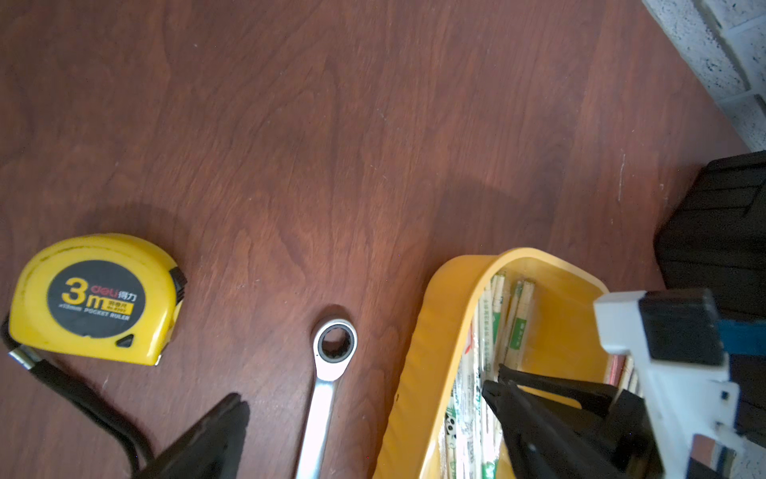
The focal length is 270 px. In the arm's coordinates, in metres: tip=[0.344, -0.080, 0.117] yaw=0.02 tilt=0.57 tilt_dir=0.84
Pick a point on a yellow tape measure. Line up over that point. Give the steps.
Yellow tape measure: at (95, 299)
Going straight down, the gripper lands at: (320, 310)
Gap right in the image ≈ -0.106 m
Gap up in the image ≈ 0.026 m
Image right, in the arm's axes = (cos(yaw), sin(yaw)) = (cos(0.02), sin(0.02)) = (1.000, 0.020)
Image up, in the arm's axes = (-sin(yaw), cos(yaw)) = (-0.020, 1.000)
Move = gap right × image right + gap up × image up = -0.106 × (1.000, 0.020) + 0.026 × (-0.020, 1.000) = (-0.107, 0.024) m
Target = tip + move = (0.344, -0.080) + (-0.107, 0.024) = (0.237, -0.056) m
Distance to move = √((-0.107)² + 0.024²) = 0.110 m
Lined up before the move (within 0.02 m)? 0.110 ≥ 0.02, so no
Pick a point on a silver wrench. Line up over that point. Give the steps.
Silver wrench: at (330, 360)
Going straight down, the gripper lands at: (320, 310)
Gap right in the image ≈ 0.004 m
Gap up in the image ≈ -0.029 m
Image right, in the arm's axes = (cos(yaw), sin(yaw)) = (cos(0.02), sin(0.02)) = (1.000, 0.020)
Image up, in the arm's axes = (-sin(yaw), cos(yaw)) = (-0.020, 1.000)
Move = gap right × image right + gap up × image up = 0.004 × (1.000, 0.020) + (-0.029) × (-0.020, 1.000) = (0.005, -0.029) m
Target = tip + move = (0.344, -0.080) + (0.005, -0.029) = (0.349, -0.109) m
Distance to move = √(0.005² + (-0.029)²) = 0.029 m
Lined up before the move (within 0.02 m)? 0.029 ≥ 0.02, so no
